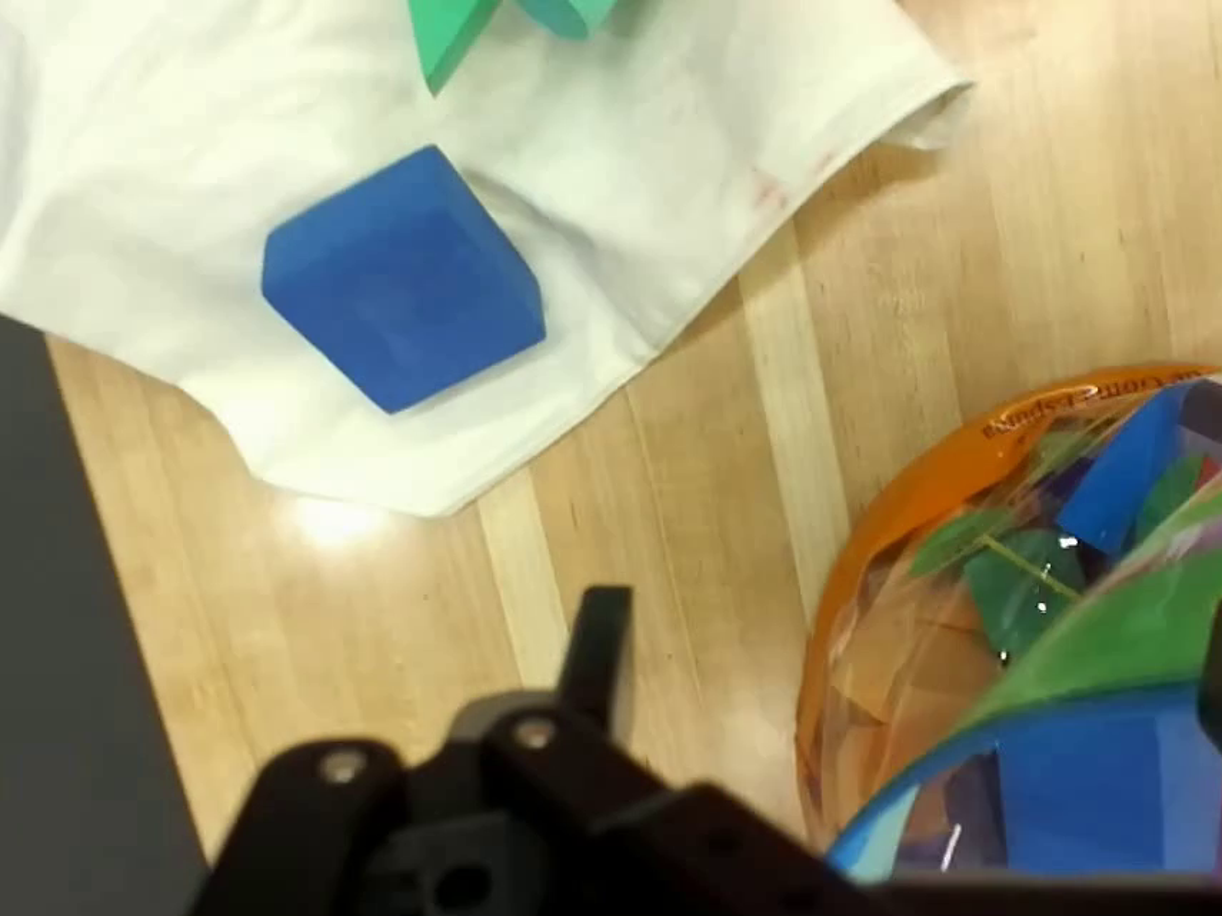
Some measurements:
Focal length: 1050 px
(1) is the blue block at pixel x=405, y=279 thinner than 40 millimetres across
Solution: No
